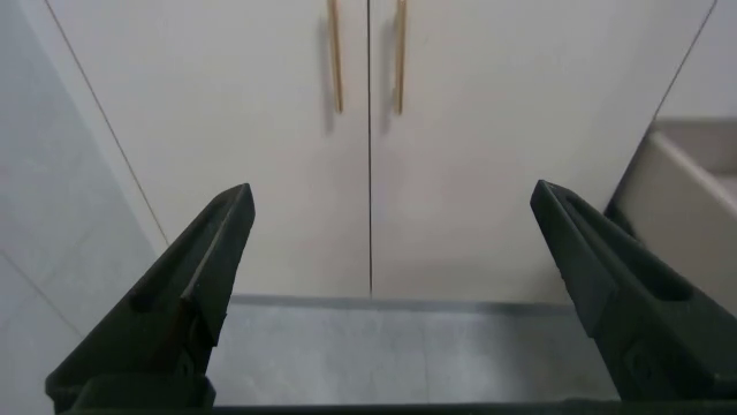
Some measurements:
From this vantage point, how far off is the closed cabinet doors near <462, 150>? 58.0 cm
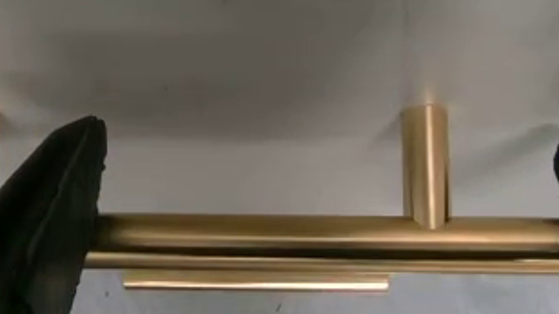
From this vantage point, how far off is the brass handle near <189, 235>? 12.8 cm
